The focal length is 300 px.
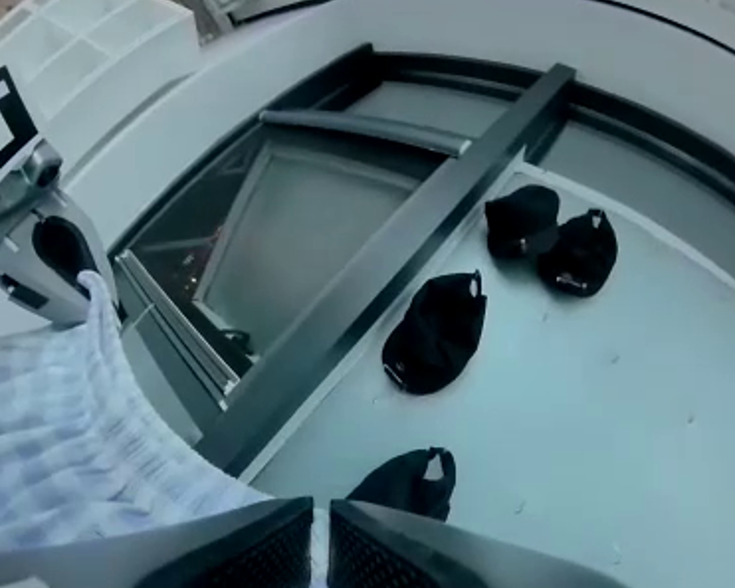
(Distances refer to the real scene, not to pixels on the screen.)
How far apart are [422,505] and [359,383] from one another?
251 mm

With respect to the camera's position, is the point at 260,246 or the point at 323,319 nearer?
the point at 323,319

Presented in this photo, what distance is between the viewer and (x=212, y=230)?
1.113 metres

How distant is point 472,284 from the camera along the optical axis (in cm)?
58.4

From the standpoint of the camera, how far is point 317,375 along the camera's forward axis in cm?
48.0

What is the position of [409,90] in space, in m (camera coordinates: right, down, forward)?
(0.210, -0.936, 1.310)

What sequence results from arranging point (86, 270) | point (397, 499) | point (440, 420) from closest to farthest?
point (86, 270), point (397, 499), point (440, 420)

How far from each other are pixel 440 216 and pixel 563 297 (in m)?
0.287

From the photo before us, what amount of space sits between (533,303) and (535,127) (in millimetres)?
533

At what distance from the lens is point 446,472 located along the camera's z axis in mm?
416

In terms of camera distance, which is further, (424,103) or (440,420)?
(424,103)

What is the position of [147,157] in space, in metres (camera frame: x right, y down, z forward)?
(-0.724, -0.507, 0.854)

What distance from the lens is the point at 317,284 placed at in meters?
0.855

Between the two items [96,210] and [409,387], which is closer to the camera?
[409,387]

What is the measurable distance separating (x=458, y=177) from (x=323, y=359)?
46.7 centimetres

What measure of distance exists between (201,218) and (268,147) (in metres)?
0.389

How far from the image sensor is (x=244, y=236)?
1.095 meters

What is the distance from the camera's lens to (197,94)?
0.894 meters

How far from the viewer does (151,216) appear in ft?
2.993

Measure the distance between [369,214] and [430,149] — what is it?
0.241 meters

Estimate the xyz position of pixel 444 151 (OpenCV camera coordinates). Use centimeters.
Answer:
(18.8, -34.3, 71.5)

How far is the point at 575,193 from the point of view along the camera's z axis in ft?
2.296

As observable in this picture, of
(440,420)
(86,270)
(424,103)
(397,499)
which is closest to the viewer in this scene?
(86,270)
